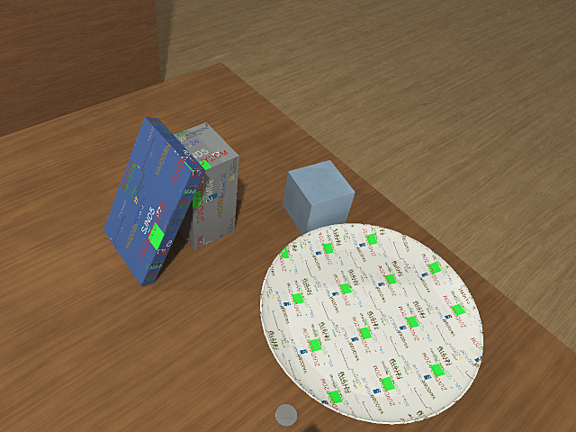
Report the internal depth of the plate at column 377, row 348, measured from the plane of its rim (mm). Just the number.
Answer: 13
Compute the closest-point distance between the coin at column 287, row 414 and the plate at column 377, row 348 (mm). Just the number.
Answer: 18
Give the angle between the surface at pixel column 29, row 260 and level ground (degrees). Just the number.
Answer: 0
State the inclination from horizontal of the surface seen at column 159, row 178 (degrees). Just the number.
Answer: 64
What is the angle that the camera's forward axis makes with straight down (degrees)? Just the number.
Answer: 42
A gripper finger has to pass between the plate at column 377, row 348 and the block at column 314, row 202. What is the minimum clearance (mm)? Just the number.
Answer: 4
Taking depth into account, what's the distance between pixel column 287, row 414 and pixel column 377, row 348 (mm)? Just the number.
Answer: 116
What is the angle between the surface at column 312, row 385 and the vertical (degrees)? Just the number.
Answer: 70
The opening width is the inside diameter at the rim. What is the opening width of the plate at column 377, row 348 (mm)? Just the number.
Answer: 235
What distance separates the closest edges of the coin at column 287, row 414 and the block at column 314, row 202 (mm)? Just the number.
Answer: 203
